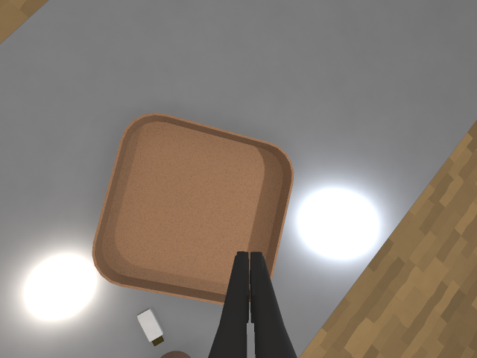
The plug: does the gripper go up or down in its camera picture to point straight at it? down
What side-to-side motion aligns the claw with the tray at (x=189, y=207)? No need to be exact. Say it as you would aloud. seventy-eight millimetres left
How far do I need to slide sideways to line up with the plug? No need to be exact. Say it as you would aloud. one hundred twenty-five millimetres left
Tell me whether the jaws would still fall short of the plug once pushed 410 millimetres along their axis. no
